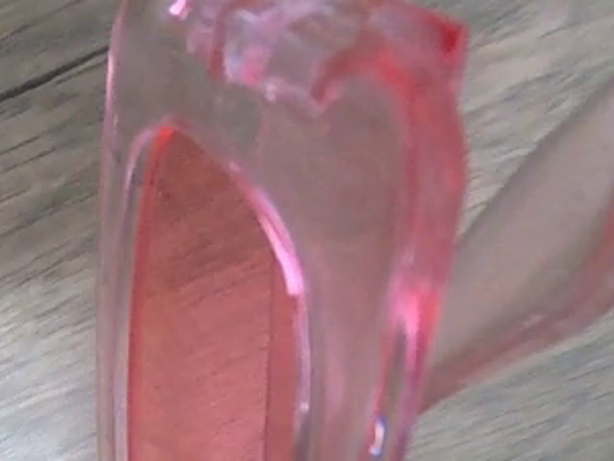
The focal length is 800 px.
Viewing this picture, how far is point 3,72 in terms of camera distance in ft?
0.409

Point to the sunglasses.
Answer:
(262, 380)

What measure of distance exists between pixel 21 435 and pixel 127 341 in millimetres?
26

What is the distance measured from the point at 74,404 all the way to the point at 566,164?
0.099m

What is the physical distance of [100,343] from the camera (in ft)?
0.447

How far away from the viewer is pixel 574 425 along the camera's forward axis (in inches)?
6.64

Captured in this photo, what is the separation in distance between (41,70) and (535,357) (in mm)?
108

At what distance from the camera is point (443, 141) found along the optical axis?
142 mm

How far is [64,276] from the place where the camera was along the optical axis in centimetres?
13.3

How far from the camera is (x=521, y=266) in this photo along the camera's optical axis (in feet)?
0.497

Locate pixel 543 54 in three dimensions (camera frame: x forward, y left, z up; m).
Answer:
(0.152, -0.041, 0.031)

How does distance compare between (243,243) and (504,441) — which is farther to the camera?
(504,441)

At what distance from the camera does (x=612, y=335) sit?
0.548 feet

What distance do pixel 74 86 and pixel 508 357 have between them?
9.5 cm

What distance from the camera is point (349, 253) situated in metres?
0.112

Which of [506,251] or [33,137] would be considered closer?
[33,137]

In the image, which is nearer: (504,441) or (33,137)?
(33,137)

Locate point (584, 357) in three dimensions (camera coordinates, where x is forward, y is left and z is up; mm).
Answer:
(166, -55, -26)
